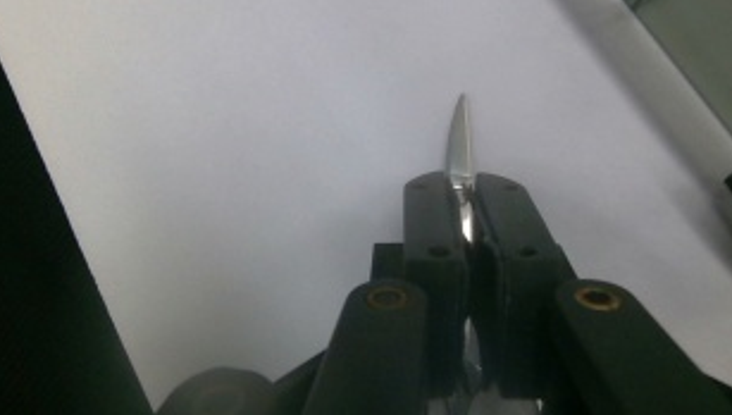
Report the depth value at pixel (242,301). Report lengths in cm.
12.2 cm
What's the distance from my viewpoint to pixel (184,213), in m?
0.128 m
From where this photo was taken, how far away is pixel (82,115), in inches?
5.4 in
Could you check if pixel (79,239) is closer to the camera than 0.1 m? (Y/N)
N
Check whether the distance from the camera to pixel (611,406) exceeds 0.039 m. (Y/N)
Y
